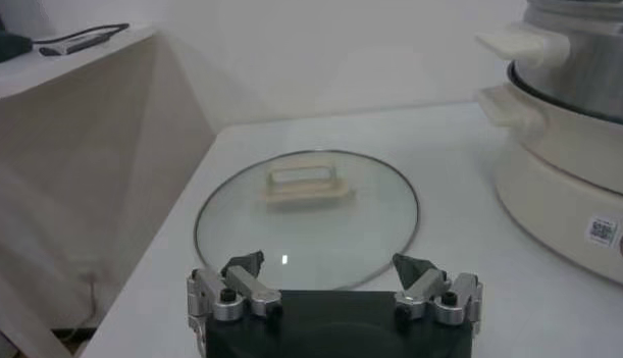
depth reading for the surface at x=280, y=103 - 657 mm
the surface at x=609, y=270 depth (from camera) - 274 mm
range to the surface at x=230, y=219 - 429 mm
estimated 3D distance, the surface at x=306, y=31 to the surface at x=230, y=219 - 359 mm
the surface at x=306, y=31 z-depth - 584 mm
the surface at x=550, y=50 distance from viewpoint - 244 mm
Euclidean the surface at x=550, y=50–the surface at x=109, y=11 - 667 mm
